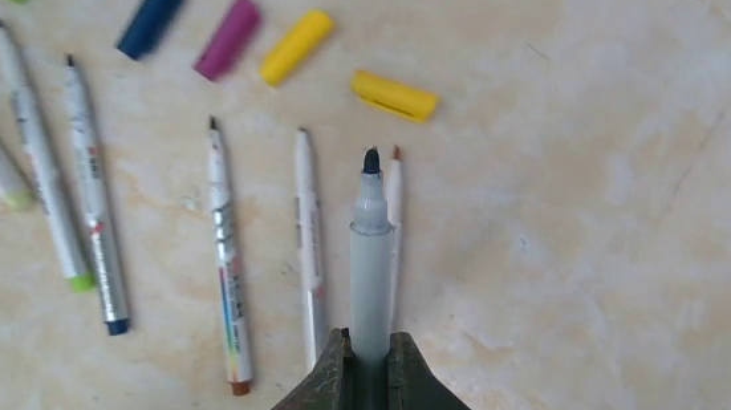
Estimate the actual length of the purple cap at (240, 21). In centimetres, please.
about 4.1 cm
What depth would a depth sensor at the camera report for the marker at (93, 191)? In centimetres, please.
about 24.5 cm
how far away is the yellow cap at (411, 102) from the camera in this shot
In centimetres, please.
about 24.2 cm
